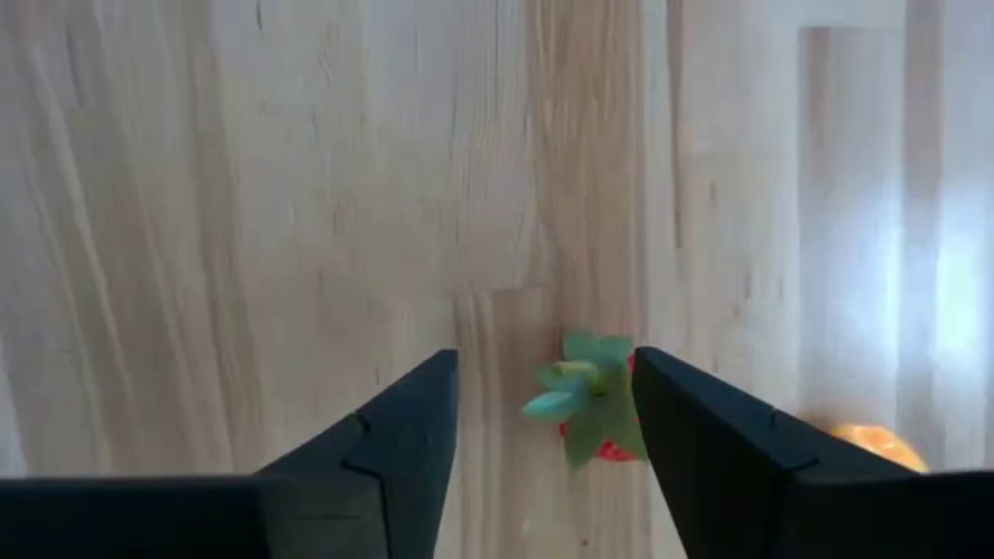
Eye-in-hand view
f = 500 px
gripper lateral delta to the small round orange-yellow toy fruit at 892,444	11.6 cm right
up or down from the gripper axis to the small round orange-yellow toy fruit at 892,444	down
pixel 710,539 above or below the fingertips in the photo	below
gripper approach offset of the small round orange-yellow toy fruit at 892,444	3.8 cm
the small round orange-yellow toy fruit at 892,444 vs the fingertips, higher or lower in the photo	lower
